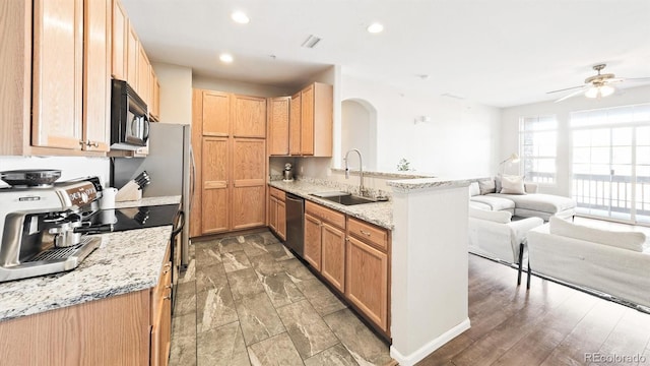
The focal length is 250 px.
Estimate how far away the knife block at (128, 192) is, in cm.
256.6
